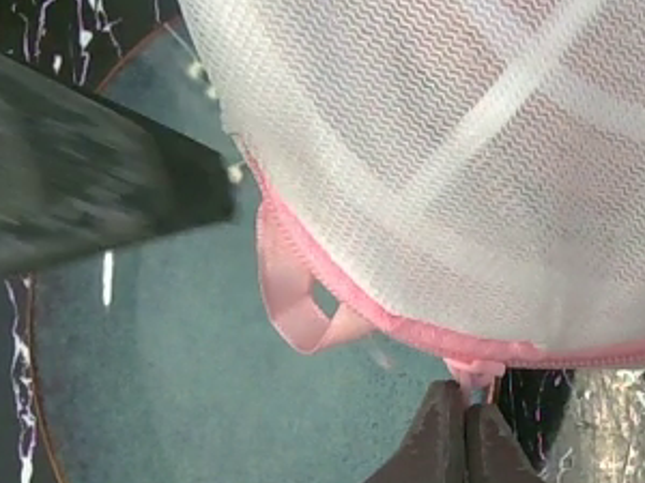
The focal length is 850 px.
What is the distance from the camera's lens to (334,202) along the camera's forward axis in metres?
0.131

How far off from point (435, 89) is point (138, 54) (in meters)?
0.227

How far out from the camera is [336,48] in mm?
117

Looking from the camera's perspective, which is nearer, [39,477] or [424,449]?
[424,449]

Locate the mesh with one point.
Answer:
(641, 91)

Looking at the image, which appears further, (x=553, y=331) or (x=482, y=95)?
(x=553, y=331)

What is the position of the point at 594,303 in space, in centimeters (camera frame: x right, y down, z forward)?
(4.3, 1.0, 12.9)

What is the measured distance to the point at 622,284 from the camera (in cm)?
12.6

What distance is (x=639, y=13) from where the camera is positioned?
0.104 m

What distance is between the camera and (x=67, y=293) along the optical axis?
0.351 meters

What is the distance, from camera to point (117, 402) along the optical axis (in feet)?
1.106

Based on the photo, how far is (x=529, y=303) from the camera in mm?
132

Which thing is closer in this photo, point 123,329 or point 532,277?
point 532,277

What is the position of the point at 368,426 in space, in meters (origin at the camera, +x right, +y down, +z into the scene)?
(0.015, 0.058, 0.265)

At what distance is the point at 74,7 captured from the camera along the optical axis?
394 millimetres

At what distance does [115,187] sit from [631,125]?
66 millimetres

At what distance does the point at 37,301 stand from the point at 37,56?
0.393 ft
